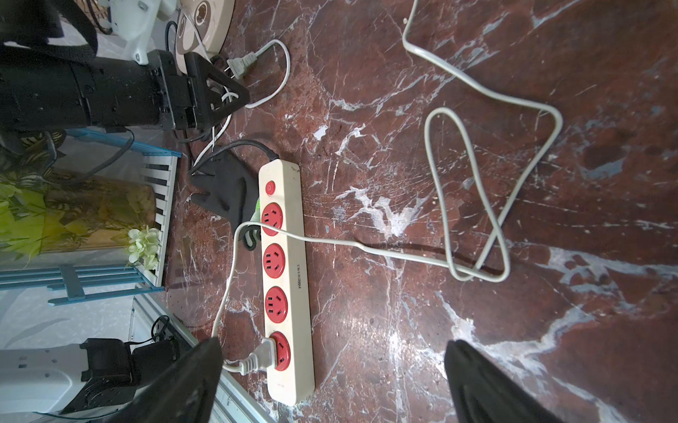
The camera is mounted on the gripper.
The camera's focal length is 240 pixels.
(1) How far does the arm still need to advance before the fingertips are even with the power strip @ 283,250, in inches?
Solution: about 6.2 inches
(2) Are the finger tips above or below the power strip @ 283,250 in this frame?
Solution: below
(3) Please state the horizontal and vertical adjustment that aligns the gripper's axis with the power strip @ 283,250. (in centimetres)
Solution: 5.5 centimetres left / 6.5 centimetres down
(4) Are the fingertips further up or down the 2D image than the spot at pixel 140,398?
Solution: up
